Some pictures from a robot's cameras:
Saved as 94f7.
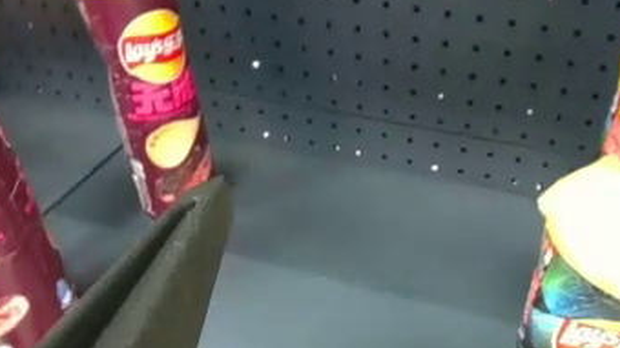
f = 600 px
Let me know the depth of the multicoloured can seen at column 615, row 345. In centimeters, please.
18.4 centimeters
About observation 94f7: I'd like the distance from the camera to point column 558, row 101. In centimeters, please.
47.0 centimeters
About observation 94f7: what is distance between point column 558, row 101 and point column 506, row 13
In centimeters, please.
8.4 centimeters
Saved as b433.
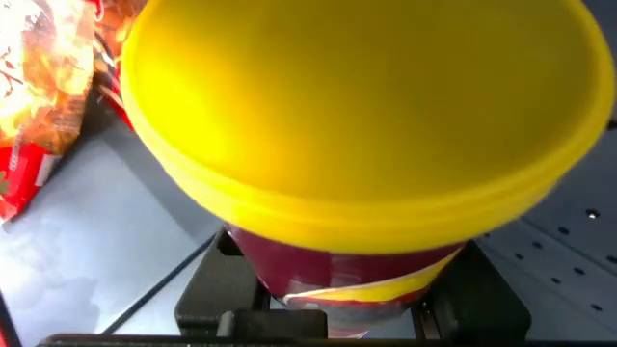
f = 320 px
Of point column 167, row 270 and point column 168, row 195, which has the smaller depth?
point column 167, row 270
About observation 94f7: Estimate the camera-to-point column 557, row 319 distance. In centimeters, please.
19.4 centimeters
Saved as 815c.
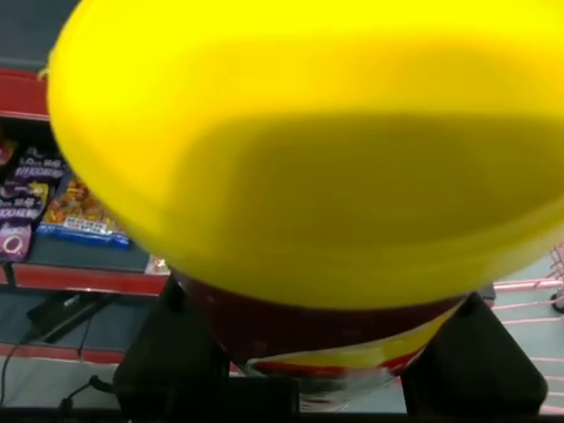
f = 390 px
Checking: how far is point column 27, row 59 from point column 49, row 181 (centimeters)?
46.8 centimeters
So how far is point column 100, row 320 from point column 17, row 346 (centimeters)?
19.4 centimeters
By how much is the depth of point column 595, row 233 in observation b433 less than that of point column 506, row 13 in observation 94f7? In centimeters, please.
27.8 centimeters
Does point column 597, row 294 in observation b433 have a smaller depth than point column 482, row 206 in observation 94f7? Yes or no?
yes
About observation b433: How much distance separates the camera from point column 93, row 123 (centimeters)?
34.4 centimeters
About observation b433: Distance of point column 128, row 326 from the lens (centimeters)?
22.9 centimeters
